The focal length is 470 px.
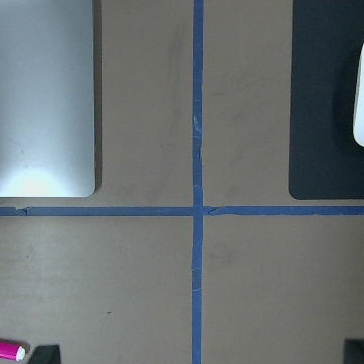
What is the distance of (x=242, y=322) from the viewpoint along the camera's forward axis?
493 mm

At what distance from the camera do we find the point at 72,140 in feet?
1.521

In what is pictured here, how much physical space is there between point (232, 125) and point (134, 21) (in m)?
0.141

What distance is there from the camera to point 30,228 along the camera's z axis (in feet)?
1.565

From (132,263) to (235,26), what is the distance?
0.261 metres

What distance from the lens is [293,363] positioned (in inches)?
19.65

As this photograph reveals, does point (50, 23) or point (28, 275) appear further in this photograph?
point (28, 275)

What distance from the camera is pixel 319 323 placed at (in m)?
0.495

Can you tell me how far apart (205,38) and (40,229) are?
0.256 metres

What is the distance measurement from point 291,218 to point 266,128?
9.6cm

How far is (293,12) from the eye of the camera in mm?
461

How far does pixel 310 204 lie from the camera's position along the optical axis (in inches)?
18.97

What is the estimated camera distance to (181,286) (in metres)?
0.487

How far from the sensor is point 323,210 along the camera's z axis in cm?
48.2

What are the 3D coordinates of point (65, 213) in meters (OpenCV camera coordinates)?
(-0.120, 0.033, 0.476)

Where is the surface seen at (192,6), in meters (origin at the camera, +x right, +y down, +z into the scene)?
(0.010, -0.172, 0.458)

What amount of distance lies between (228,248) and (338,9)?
0.856ft

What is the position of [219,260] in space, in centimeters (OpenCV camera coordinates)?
(3.9, 8.2, 48.5)

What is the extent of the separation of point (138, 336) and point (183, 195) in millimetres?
159
